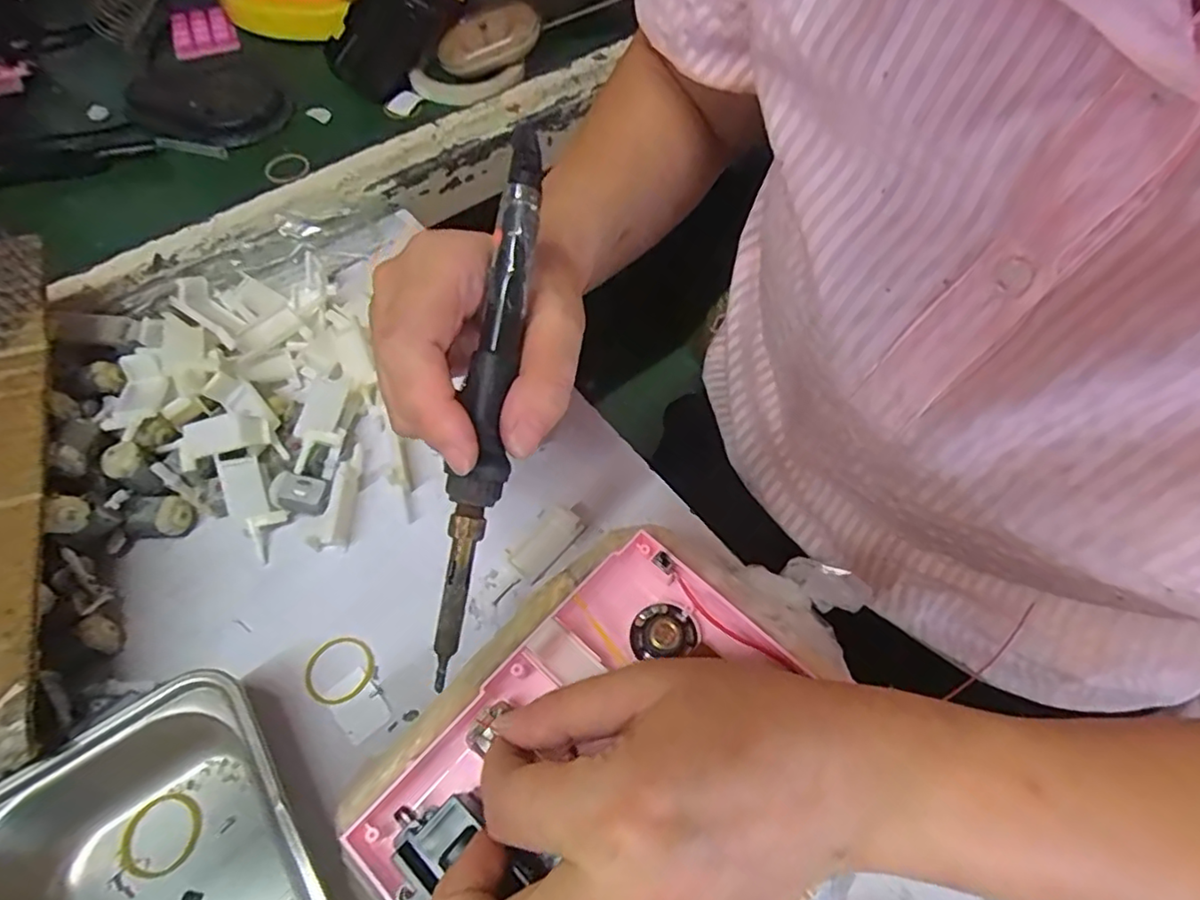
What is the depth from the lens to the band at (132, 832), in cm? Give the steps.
Edges: (160, 794), (160, 878)
True size parallel to the image plane ≈ 3.4 cm
Size in the image = 878 - 794 = 84 px
Focal length ≈ 600 px
Depth = focal length * true size / size in the image = 600 * 3.4 / 84 = 24.3 cm
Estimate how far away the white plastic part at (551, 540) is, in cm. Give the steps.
Edges: (574, 511), (516, 571)
True size parallel to the image plane ≈ 4.3 cm
Size in the image = sqrt((574 - 516)^2 + (571 - 511)^2) = 83 px
Depth = focal length * true size / size in the image = 600 * 4.3 / 83 = 31.1 cm
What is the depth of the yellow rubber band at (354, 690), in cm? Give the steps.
Edges: (303, 671), (376, 671)
True size parallel to the image plane ≈ 3.4 cm
Size in the image = 376 - 303 = 73 px
Depth = focal length * true size / size in the image = 600 * 3.4 / 73 = 27.9 cm
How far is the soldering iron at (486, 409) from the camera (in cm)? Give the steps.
Edges: (515, 128), (443, 687)
True size parallel to the image plane ≈ 19.3 cm
Size in the image = sqrt((515 - 443)^2 + (687 - 128)^2) = 564 px
Depth = focal length * true size / size in the image = 600 * 19.3 / 564 = 20.5 cm
